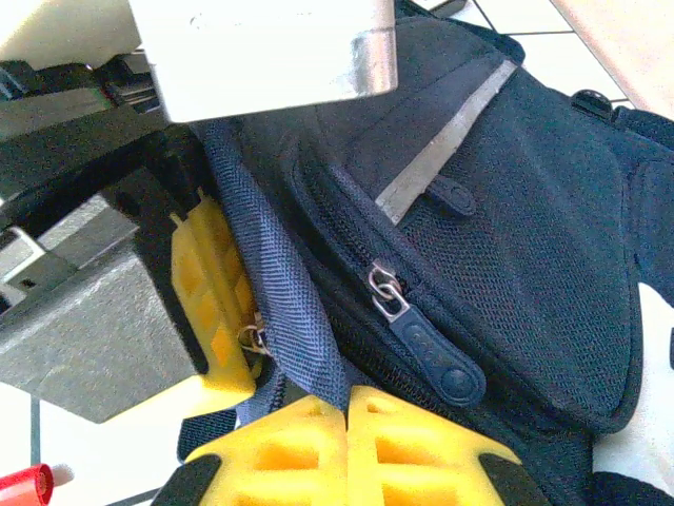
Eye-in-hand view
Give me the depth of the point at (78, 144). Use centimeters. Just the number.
7.9
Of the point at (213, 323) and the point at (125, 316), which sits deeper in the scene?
point at (213, 323)
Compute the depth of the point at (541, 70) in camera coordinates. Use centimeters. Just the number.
39.4
